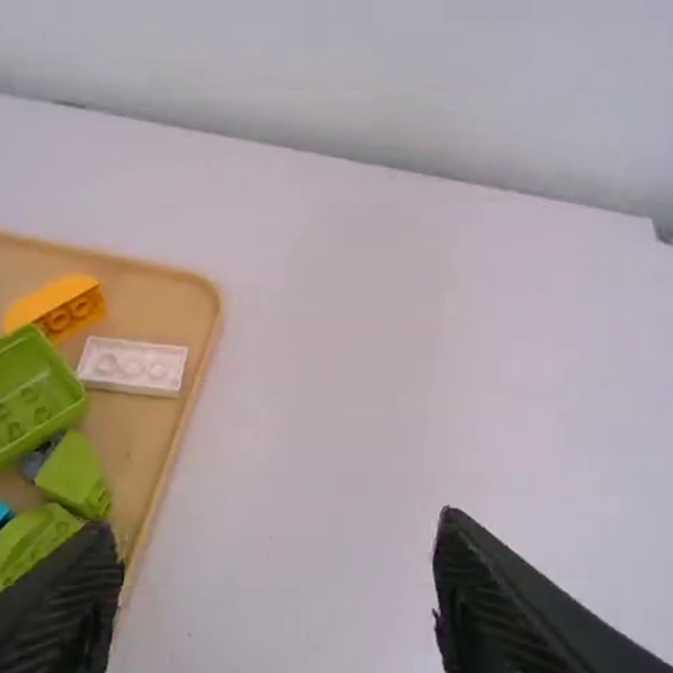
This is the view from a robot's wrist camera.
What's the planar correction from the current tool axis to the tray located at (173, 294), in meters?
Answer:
left: 0.070 m / down: 0.067 m
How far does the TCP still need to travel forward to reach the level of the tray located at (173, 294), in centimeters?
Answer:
29.1 cm
